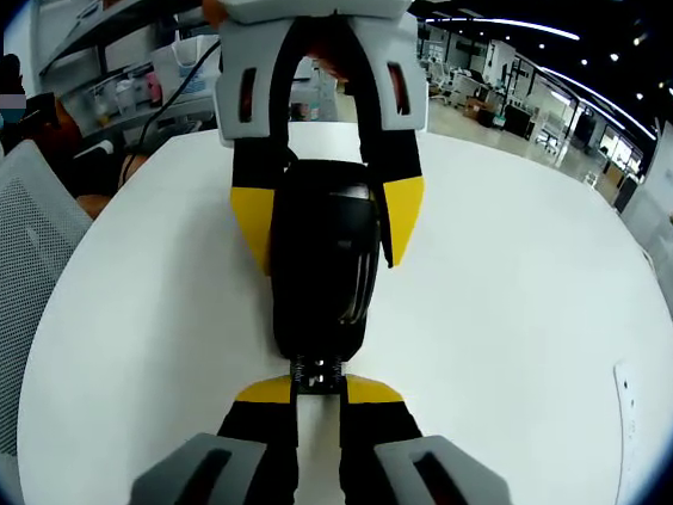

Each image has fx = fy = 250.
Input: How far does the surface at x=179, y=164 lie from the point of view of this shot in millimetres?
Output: About 279 mm from the camera.
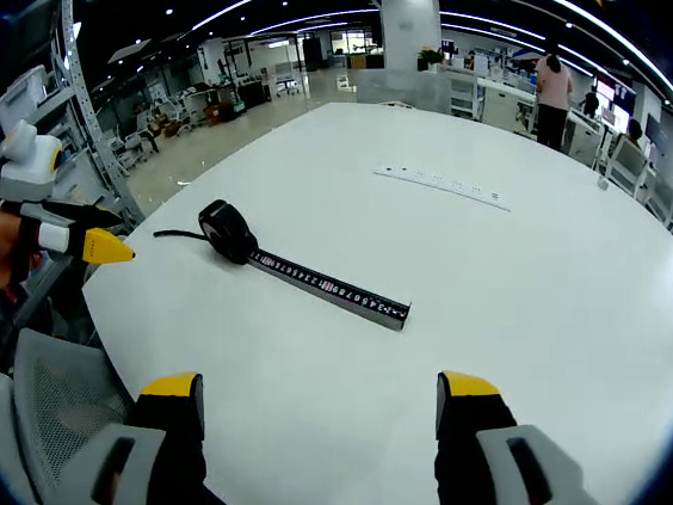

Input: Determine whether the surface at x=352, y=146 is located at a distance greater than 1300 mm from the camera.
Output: no
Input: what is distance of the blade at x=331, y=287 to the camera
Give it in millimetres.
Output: Approximately 300 mm.
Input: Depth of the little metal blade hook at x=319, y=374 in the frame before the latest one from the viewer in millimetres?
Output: Approximately 108 mm.
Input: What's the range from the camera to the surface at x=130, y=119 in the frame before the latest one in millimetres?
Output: Around 677 mm.
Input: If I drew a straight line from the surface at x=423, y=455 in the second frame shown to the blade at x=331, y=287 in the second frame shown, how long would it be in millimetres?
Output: Approximately 215 mm.
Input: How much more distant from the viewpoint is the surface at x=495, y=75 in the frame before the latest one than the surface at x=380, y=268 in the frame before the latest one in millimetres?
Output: Roughly 3326 mm.
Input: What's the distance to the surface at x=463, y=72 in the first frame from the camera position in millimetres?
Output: 3799 mm.
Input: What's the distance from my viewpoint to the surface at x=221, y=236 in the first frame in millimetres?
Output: I'd estimate 191 mm.
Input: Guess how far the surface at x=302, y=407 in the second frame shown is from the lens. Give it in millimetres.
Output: Close to 213 mm.
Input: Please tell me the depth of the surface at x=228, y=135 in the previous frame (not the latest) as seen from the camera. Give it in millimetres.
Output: 93 mm.
